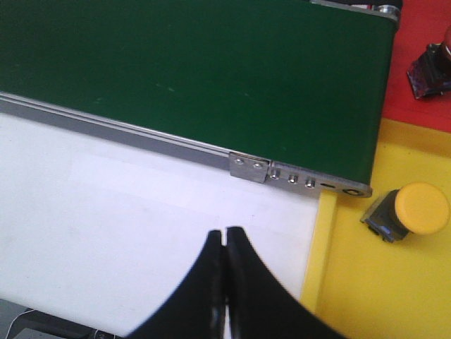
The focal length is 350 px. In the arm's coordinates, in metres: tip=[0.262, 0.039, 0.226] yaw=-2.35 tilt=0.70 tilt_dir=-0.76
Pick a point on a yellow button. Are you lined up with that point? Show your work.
Yellow button: at (421, 205)
Spot straight below the gripper: (235, 274)
Gap right in the image ~ 0.135 m
Gap up in the image ~ 0.044 m
Image right, in the arm's axes = (cos(yaw), sin(yaw)) = (cos(-2.35), sin(-2.35)) = (-0.703, -0.711)
Image up, in the arm's axes = (-sin(yaw), cos(yaw)) = (0.711, -0.703)
Move = gap right * image right + gap up * image up = 0.135 * (-0.703, -0.711) + 0.044 * (0.711, -0.703) = (-0.064, -0.127) m
Goal = tip + move = (0.262, 0.039) + (-0.064, -0.127) = (0.198, -0.088) m
Length of the move = sqrt((-0.064)**2 + (-0.127)**2) = 0.142 m
Lined up (within 0.02 m)? 0.142 >= 0.02, so no
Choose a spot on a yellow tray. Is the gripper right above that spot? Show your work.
Yellow tray: at (371, 287)
Spot straight below the gripper: (235, 274)
Gap right in the image ~ 0.119 m
Gap up in the image ~ -0.012 m
Image right, in the arm's axes = (cos(yaw), sin(yaw)) = (cos(-2.35), sin(-2.35)) = (-0.703, -0.711)
Image up, in the arm's axes = (-sin(yaw), cos(yaw)) = (0.711, -0.703)
Move = gap right * image right + gap up * image up = 0.119 * (-0.703, -0.711) + (-0.012) * (0.711, -0.703) = (-0.092, -0.076) m
Goal = tip + move = (0.262, 0.039) + (-0.092, -0.076) = (0.170, -0.037) m
Length of the move = sqrt((-0.092)**2 + (-0.076)**2) = 0.119 m
Lined up (within 0.02 m)? 0.119 >= 0.02, so no
